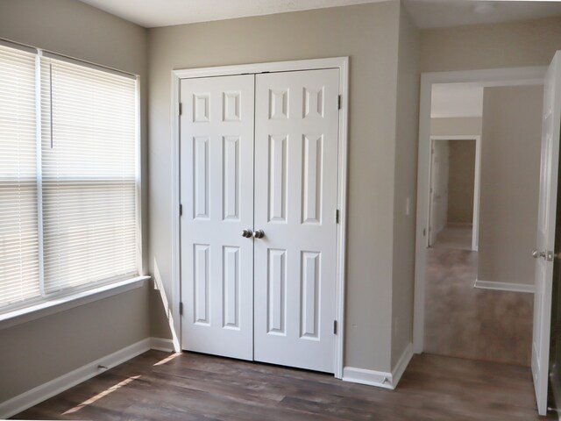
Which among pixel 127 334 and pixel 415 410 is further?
pixel 127 334

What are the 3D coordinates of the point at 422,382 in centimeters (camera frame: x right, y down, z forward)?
(93, 113, 335)

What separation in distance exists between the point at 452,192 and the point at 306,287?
11.0 m

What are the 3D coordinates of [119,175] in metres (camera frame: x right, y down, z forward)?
(-1.13, -0.24, 3.61)

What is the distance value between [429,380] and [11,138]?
2.95 meters

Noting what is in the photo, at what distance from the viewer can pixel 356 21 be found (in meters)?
3.22

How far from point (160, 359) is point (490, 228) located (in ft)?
13.6

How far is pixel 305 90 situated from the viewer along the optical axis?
133 inches

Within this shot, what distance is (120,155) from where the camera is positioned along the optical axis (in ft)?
11.9

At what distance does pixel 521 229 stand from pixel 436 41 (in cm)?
305

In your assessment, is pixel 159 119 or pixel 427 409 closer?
pixel 427 409

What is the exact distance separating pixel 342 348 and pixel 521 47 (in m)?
2.39

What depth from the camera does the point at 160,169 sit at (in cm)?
385

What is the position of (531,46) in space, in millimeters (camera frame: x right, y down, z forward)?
(1719, -1119, 3506)

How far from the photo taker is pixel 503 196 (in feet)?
19.5

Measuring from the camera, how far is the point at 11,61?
9.16 ft

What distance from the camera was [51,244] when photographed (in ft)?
10.1

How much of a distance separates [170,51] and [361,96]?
149 cm

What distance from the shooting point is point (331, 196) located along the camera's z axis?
3348 millimetres

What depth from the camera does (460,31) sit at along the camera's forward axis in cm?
366

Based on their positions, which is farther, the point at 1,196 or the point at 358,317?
the point at 358,317
